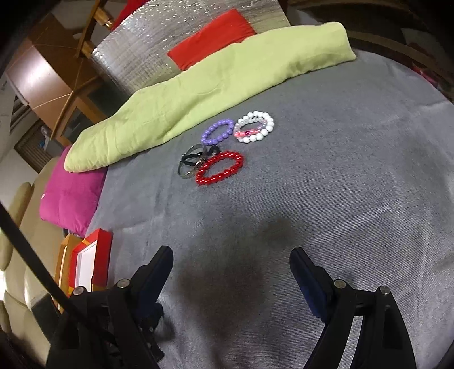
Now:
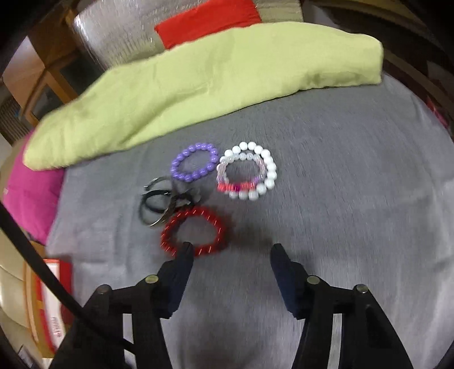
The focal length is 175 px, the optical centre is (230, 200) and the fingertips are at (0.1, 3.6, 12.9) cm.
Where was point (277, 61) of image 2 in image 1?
[267, 60]
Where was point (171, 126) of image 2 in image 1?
[197, 119]
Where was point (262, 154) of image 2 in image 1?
[263, 116]
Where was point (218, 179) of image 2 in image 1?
[235, 132]
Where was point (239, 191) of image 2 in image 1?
[249, 136]
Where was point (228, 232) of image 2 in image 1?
[244, 160]
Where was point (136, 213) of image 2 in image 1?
[175, 174]
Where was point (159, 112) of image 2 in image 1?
[187, 110]
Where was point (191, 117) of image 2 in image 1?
[212, 110]
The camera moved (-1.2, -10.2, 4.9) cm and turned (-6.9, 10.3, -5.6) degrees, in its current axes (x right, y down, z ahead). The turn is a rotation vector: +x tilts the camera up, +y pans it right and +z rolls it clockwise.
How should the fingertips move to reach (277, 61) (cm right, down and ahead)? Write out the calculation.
Same point in image 1: (267, 60)
Lens distortion: too large to triangulate
Estimated depth ≈ 19.4 cm
Right of the camera ≈ 7.1 cm
Down from the camera ≈ -20.9 cm
From the fingertips = (right, down, depth) − fingertips = (7.1, -20.9, 19.4) − (0.1, 3.6, 12.9) = (7.0, -24.5, 6.5) cm
If I closed now, would that point be between the fingertips? no
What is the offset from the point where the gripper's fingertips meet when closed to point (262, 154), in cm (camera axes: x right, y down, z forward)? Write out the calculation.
Same point in image 1: (263, 116)
Lens distortion: too large to triangulate
Estimated depth ≈ 17.5 cm
Right of the camera ≈ 3.3 cm
Down from the camera ≈ -4.8 cm
From the fingertips = (right, down, depth) − fingertips = (3.3, -4.8, 17.5) − (0.1, 3.6, 12.9) = (3.2, -8.4, 4.6) cm
If I closed now, would that point be between the fingertips? no
